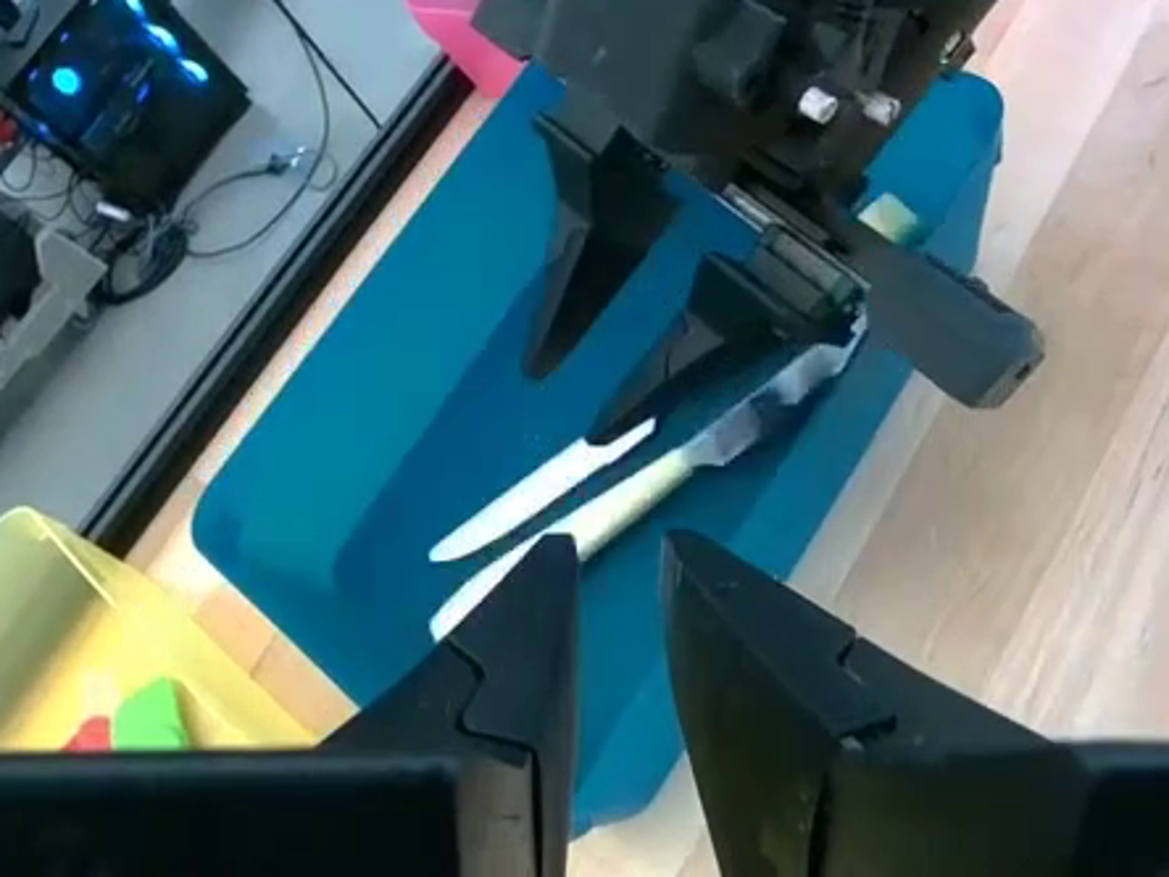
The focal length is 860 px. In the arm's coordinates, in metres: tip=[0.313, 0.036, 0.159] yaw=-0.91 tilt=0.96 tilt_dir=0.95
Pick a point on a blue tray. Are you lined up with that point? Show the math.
Blue tray: pixel (409, 425)
Spot straight below the gripper: (796, 771)
Error right in the picture ≈ -0.138 m
Error up in the picture ≈ 0.149 m
Picture right, in the arm's axes = (cos(yaw), sin(yaw)) = (cos(-0.91), sin(-0.91)) = (0.614, -0.790)
Picture up, in the arm's axes = (-sin(yaw), cos(yaw)) = (0.790, 0.614)
Move = error right × picture right + error up × picture up = -0.138 × (0.614, -0.790) + 0.149 × (0.790, 0.614) = (0.033, 0.201) m
New position = tip + move = (0.313, 0.036) + (0.033, 0.201) = (0.346, 0.237) m
Length of the move = √(0.033² + 0.201²) = 0.204 m
Lined up (within 0.02 m)? 0.204 ≥ 0.02, so no
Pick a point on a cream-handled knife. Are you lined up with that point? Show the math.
Cream-handled knife: pixel (562, 472)
Spot straight below the gripper: (796, 771)
Error right in the picture ≈ -0.068 m
Error up in the picture ≈ 0.110 m
Picture right, in the arm's axes = (cos(yaw), sin(yaw)) = (cos(-0.91), sin(-0.91)) = (0.614, -0.790)
Picture up, in the arm's axes = (-sin(yaw), cos(yaw)) = (0.790, 0.614)
Move = error right × picture right + error up × picture up = -0.068 × (0.614, -0.790) + 0.110 × (0.790, 0.614) = (0.045, 0.121) m
New position = tip + move = (0.313, 0.036) + (0.045, 0.121) = (0.358, 0.157) m
Length of the move = √(0.045² + 0.121²) = 0.129 m
Lined up (within 0.02 m)? 0.129 ≥ 0.02, so no
